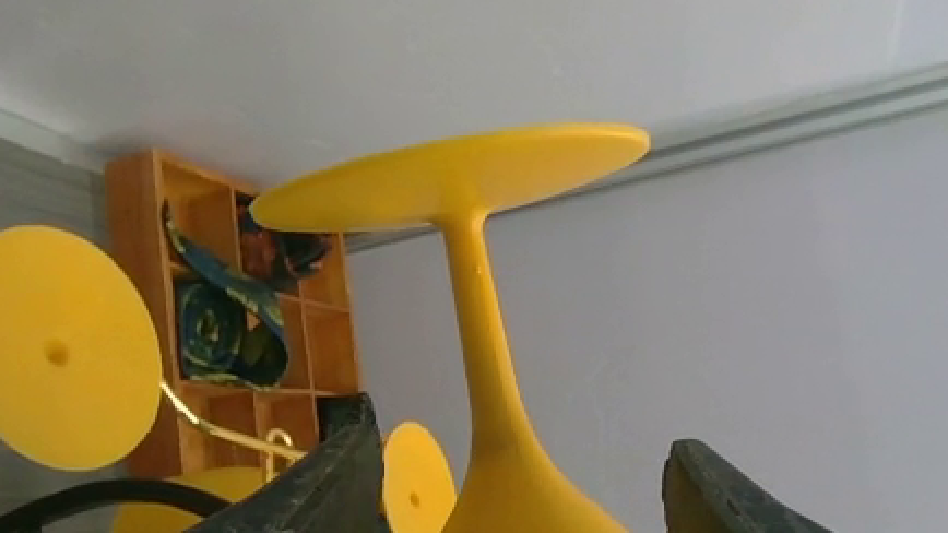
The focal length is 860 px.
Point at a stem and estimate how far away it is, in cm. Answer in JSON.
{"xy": [501, 427], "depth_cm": 16.0}
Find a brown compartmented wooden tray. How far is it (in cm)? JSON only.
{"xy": [147, 180], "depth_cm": 61.4}
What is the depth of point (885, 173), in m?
0.757
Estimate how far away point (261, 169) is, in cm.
72.6
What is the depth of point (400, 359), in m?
0.887
